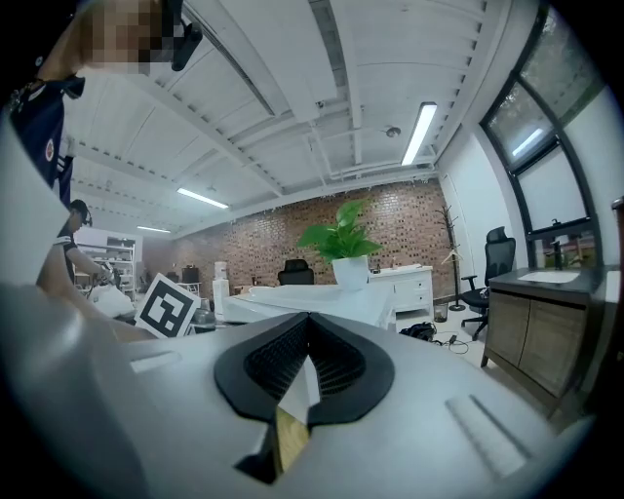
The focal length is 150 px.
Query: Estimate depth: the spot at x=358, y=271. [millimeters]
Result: 358 mm.
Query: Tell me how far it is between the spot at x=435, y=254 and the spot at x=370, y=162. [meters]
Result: 2.171 m.
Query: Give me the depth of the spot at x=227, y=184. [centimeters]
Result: 281.7 cm.
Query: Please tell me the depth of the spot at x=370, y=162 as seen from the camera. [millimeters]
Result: 2533 mm.
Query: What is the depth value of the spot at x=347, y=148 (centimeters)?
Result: 225.0 cm.
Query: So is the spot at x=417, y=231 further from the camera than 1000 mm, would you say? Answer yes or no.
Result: Yes.
